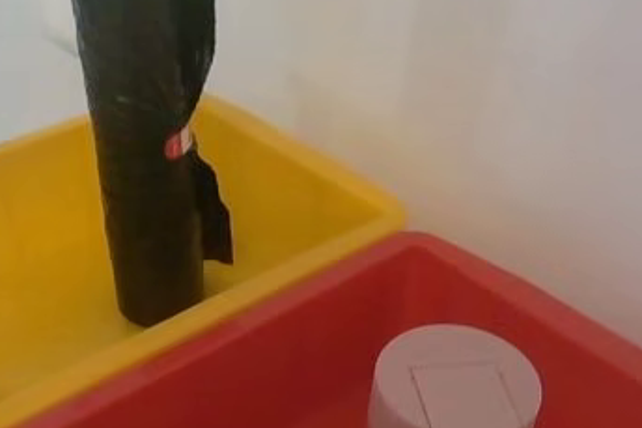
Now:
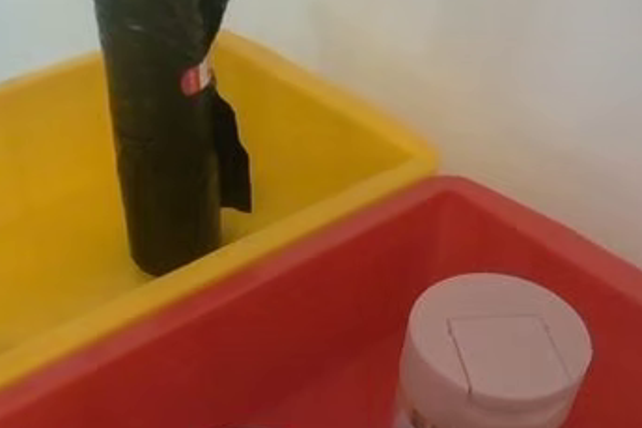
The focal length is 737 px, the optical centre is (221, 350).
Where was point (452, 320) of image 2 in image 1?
[414, 368]
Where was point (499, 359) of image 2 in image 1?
[457, 404]
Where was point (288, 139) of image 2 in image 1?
[266, 196]
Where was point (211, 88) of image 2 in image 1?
[193, 152]
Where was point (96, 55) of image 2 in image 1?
[84, 120]
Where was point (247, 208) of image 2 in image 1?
[228, 261]
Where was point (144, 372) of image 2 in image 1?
[131, 419]
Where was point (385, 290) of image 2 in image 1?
[357, 339]
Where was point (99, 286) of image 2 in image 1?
[88, 336]
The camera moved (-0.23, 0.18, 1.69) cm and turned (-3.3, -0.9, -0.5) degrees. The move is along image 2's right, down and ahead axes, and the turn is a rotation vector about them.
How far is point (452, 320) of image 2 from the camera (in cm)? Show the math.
Same point in image 1: (414, 368)
Lens distortion: small
Without the rotation = (414, 368) rotated by (3.3, 0.9, 0.5) degrees = (426, 327)
Parallax in x = 426 - 452 = -26 px
Pixels from centre = 426 - 221 = 205 px
Depth = (focal length * move right - pixels from centre * move ahead) / parallax = (737 * (-0.23) - 205 * 1.69) / (-26) = (-169.51 - 346.45) / (-26) = -515.96 / (-26) = 19.8 cm
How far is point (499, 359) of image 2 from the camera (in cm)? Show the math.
Same point in image 1: (457, 404)
Lens distortion: small
Without the rotation = (457, 404) rotated by (3.3, 0.9, 0.5) degrees = (469, 364)
Parallax in x = 469 - 499 = -30 px
Pixels from centre = 469 - 221 = 248 px
Depth = (focal length * move right - pixels from centre * move ahead) / parallax = (737 * (-0.23) - 248 * 1.69) / (-30) = (-169.51 - 419.12) / (-30) = -588.63 / (-30) = 19.6 cm
